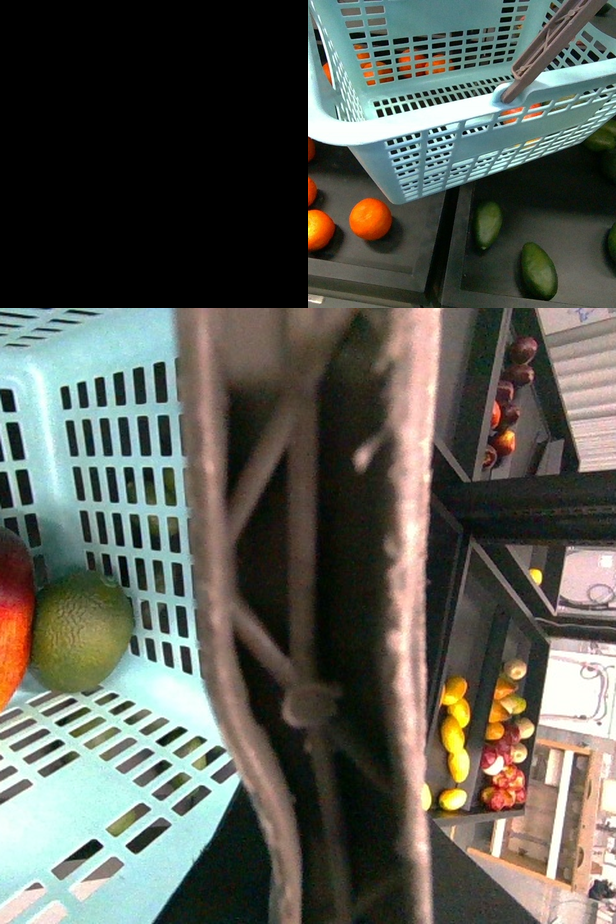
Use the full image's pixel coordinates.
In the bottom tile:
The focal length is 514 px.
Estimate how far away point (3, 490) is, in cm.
29.3
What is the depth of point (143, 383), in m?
0.25
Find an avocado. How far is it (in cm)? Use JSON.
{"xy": [83, 630], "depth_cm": 27.9}
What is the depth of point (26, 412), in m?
0.29
